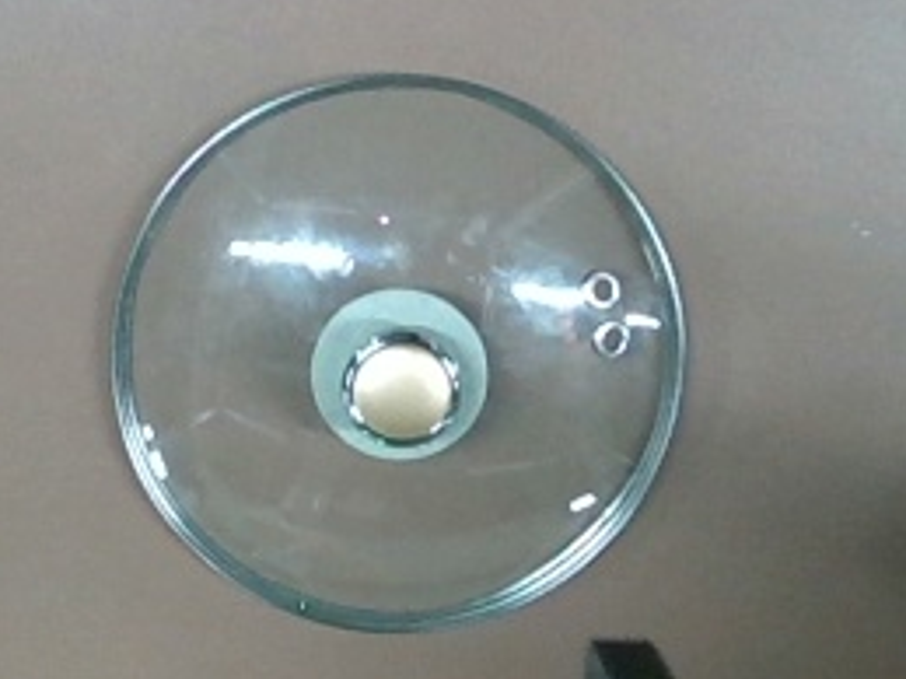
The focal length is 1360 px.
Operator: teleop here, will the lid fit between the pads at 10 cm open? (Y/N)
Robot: N.
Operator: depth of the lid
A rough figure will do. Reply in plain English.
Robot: The z-distance from the camera to the lid is 57 cm.
